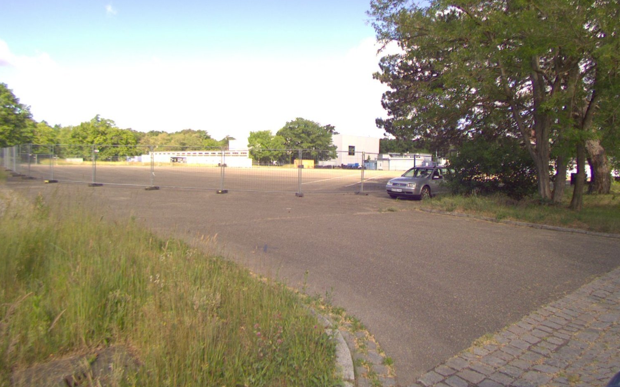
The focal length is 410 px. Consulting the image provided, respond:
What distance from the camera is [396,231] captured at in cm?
892

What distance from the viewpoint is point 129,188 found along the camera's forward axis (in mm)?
18996

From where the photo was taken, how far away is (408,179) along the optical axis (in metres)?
17.4

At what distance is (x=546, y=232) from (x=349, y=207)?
596 centimetres

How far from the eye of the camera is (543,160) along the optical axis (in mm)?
13367

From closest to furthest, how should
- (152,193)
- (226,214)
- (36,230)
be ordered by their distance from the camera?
(36,230) → (226,214) → (152,193)

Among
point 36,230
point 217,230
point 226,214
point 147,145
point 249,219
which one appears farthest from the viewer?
point 147,145

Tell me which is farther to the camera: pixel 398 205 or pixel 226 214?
pixel 398 205

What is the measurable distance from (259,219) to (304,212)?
1943mm

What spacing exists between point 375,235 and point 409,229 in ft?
3.93

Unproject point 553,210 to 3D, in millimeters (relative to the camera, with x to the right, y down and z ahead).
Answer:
(7056, 454, 12097)

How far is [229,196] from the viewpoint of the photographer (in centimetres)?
1622

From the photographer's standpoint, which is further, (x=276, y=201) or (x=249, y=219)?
(x=276, y=201)

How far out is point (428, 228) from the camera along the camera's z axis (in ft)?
31.9

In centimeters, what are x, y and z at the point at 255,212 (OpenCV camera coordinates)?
(-154, 52, 1168)

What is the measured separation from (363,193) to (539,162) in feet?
25.4

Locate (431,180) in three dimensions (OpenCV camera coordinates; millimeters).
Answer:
(5166, -532, 17558)

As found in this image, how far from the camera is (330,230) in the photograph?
9.02 meters

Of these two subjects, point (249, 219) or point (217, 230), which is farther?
point (249, 219)

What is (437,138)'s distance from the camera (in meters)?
21.6

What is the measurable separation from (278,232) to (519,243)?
482 cm

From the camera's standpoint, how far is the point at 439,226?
10175 mm

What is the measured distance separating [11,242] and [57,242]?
1.26m
